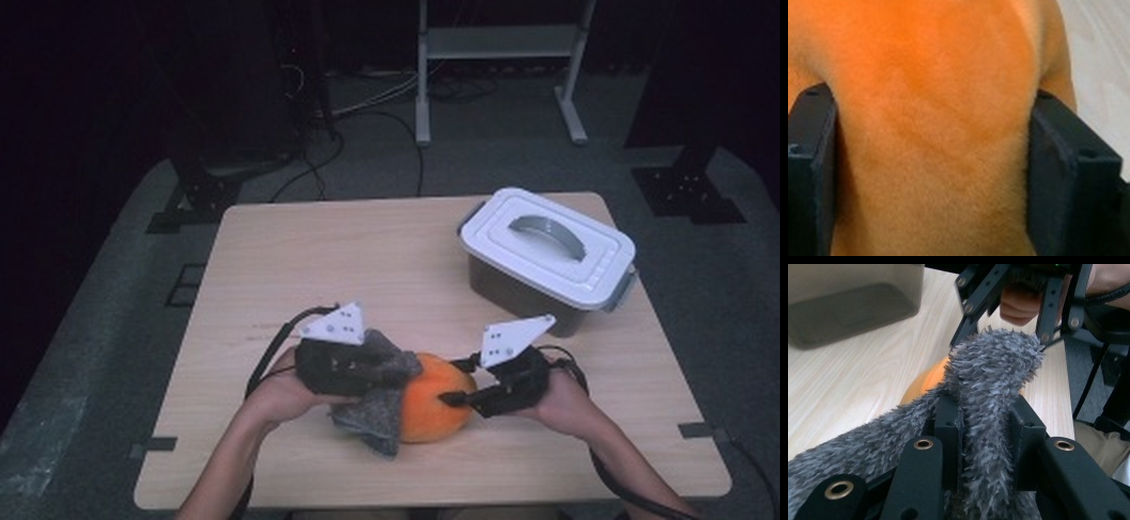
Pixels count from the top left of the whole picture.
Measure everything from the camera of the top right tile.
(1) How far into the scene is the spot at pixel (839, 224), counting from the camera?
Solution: 9.0cm
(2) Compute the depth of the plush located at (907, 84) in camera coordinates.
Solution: 8.4cm
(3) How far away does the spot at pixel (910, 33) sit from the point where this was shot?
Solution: 8.4cm
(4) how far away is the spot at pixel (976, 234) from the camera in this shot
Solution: 8.9cm
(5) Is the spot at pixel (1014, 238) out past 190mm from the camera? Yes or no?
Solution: no
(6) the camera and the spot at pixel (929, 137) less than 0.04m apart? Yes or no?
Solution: no
